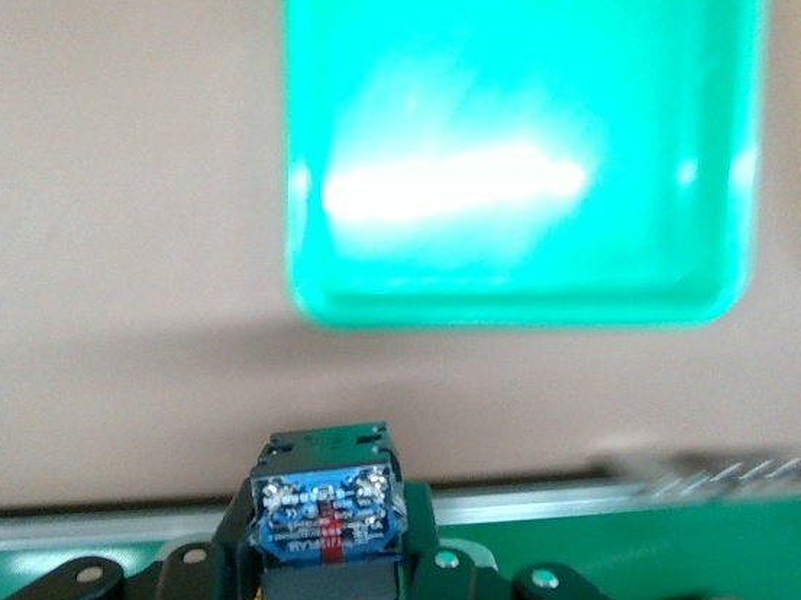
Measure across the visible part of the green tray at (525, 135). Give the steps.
Physical size ≈ 25.4 cm
Edges: (288, 144), (756, 144)
Apparent size = 756 - 288 = 468 px
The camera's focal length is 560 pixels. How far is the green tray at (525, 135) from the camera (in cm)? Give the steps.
Distance from the camera = focal length * physical size / apparent size = 560 * 25.4 / 468 = 30.4 cm
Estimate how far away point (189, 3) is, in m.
0.318
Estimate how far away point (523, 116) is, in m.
0.322
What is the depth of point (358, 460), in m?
0.135
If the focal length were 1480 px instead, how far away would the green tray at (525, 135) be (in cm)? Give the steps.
Distance from the camera = focal length * physical size / apparent size = 1480 * 25.4 / 468 = 80.3 cm
